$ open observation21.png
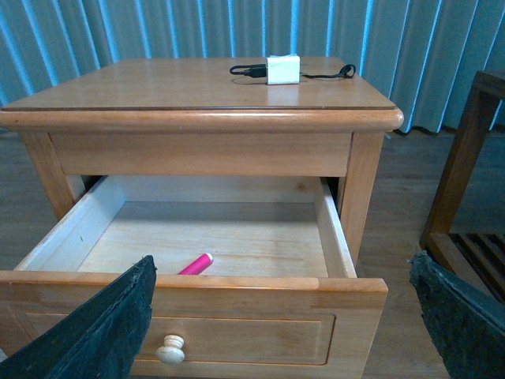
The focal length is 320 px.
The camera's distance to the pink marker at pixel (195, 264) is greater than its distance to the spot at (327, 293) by 154 millimetres.
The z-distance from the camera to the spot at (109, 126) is 363 millimetres.
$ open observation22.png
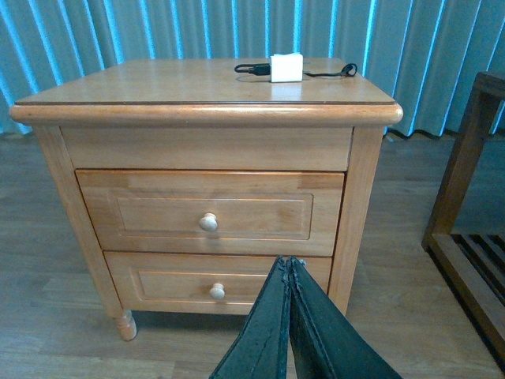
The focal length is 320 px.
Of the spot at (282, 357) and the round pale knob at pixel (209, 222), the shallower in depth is the spot at (282, 357).
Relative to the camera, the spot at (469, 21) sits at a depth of 1406 millimetres.
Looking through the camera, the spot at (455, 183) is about 788 millimetres away.
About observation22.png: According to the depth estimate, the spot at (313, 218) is 451 millimetres from the camera.
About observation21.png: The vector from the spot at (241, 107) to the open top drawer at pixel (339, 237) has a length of 185 millimetres.
